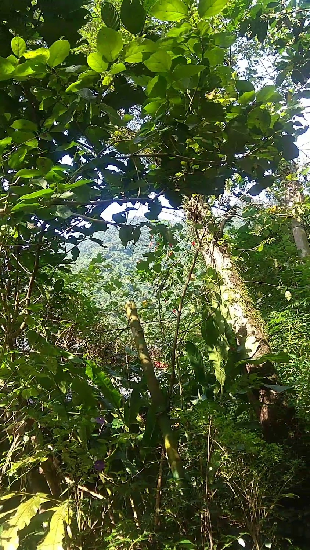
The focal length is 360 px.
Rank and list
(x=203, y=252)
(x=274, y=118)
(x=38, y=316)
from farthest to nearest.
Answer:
(x=203, y=252) > (x=38, y=316) > (x=274, y=118)

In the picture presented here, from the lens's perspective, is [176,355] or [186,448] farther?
[176,355]

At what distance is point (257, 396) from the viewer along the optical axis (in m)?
1.90

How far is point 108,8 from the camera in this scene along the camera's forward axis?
603 millimetres

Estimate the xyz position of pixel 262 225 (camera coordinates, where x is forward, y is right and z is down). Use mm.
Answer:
(2381, 712, -328)

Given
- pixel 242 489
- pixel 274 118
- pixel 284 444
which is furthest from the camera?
pixel 284 444

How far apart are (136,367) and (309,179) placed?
3.39 metres

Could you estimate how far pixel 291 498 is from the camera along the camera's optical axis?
65.7 inches

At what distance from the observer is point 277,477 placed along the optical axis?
1.29 m

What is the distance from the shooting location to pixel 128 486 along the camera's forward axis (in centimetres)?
109

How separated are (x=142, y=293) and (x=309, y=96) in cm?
175

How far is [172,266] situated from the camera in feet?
5.81

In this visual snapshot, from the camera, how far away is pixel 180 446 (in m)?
1.24

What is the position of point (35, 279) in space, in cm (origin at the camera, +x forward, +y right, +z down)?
(119, -40, 2)

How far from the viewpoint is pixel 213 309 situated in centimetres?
139

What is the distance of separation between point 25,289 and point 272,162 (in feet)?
4.01

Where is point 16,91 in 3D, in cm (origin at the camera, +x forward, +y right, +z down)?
(78, -30, -40)

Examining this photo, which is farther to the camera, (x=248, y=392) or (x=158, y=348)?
(x=158, y=348)

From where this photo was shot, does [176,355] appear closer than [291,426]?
Yes

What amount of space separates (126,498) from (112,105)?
109 centimetres

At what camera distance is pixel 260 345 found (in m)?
2.12

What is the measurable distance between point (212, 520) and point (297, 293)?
221 cm

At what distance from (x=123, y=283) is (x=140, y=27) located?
2.05 m
